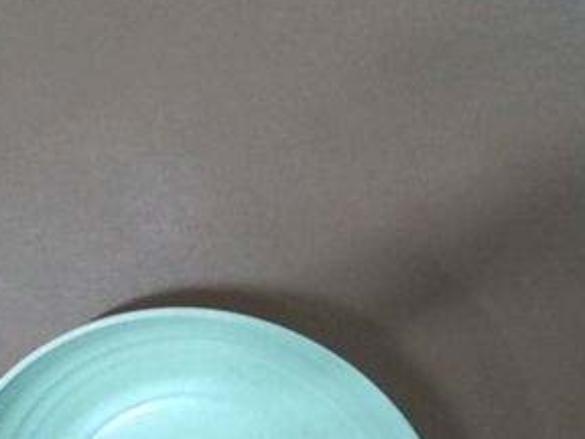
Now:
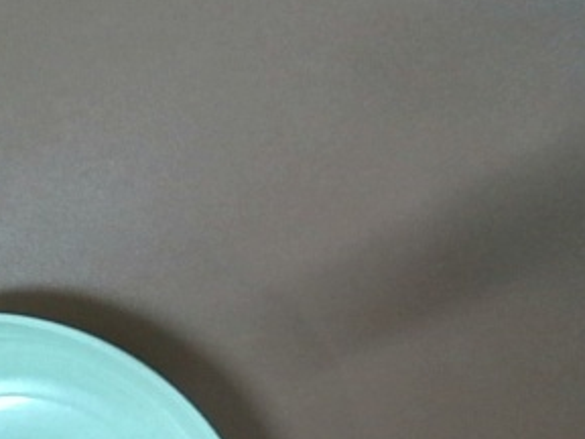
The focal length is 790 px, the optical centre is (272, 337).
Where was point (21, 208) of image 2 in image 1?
[188, 205]
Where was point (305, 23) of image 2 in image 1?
[477, 6]
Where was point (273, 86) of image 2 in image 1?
[444, 70]
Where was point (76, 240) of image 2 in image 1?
[244, 235]
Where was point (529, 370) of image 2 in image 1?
out of view
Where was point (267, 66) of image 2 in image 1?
[438, 51]
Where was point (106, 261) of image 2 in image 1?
[275, 254]
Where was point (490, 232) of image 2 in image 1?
out of view
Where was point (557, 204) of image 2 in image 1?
out of view
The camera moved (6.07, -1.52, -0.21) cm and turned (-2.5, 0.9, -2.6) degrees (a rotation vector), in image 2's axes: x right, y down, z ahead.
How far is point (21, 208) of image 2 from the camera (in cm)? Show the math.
Match in image 1: (188, 205)
Lens distortion: small
Without the rotation = (188, 205) rotated by (2.5, -0.9, 2.6) degrees = (182, 165)
Shift in x = 182 − 21 = 161 px
Pixels from centre = 182 − 272 = -90 px
Depth = (focal length × move right − pixels from centre × move ahead) / shift = (790 × 6.07 − (-90) × (-0.21)) / 161 = (4795.3 − 18.9) / 161 = 4776.4 / 161 = 29.7 cm
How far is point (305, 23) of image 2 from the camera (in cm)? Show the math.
Match in image 1: (477, 6)
Lens distortion: small
Without the rotation = (477, 6) rotated by (2.5, -0.9, 2.6) degrees = (483, -24)
Shift in x = 483 − 305 = 178 px
Pixels from centre = 483 − 272 = 211 px
Depth = (focal length × move right − pixels from centre × move ahead) / shift = (790 × 6.07 − 211 × (-0.21)) / 178 = (4795.3 − (-44.31)) / 178 = 4839.61 / 178 = 27.2 cm
